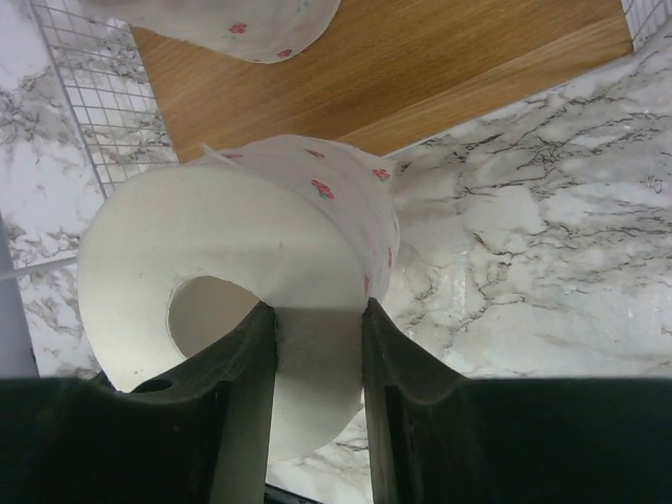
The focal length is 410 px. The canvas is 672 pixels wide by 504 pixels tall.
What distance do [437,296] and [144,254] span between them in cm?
19.2

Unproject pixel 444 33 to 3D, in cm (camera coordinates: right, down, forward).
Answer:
(5.7, -12.0, 22.1)

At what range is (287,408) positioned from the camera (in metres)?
0.139

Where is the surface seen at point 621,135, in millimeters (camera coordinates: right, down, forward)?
(145, -61, 210)

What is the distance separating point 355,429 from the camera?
0.326m

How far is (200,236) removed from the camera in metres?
0.124

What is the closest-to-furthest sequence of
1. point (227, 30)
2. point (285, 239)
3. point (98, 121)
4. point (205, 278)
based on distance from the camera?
point (285, 239), point (205, 278), point (227, 30), point (98, 121)

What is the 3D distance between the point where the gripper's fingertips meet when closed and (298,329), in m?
0.020

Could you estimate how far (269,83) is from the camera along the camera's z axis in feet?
0.893

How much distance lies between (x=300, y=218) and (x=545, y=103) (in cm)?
17.4

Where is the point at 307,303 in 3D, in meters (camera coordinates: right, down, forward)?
(-0.010, 0.015, 0.128)

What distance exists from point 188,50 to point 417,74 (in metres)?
0.171

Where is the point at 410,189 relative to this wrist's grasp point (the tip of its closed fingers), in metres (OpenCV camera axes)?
(0.051, -0.061, 0.114)

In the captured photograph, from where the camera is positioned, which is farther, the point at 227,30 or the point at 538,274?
the point at 538,274

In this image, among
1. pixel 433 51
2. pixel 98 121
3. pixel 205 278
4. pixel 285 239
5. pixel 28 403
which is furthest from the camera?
pixel 98 121

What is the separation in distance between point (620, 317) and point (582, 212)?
6.3cm

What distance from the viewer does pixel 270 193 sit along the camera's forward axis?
118mm

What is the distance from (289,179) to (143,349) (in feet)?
0.259

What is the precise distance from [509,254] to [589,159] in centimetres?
6.6

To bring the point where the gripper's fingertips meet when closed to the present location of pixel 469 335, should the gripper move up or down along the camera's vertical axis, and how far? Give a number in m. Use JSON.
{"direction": "down", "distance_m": 0.033}

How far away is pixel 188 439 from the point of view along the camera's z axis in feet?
0.181

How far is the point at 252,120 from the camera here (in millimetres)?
284

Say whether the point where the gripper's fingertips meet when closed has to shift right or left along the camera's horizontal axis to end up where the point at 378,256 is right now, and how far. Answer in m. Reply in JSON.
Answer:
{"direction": "right", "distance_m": 0.021}

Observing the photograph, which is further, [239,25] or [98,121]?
[98,121]

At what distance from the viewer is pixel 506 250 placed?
0.246 m

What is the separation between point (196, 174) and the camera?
119 mm

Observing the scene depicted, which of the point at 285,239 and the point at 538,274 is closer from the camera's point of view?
the point at 285,239
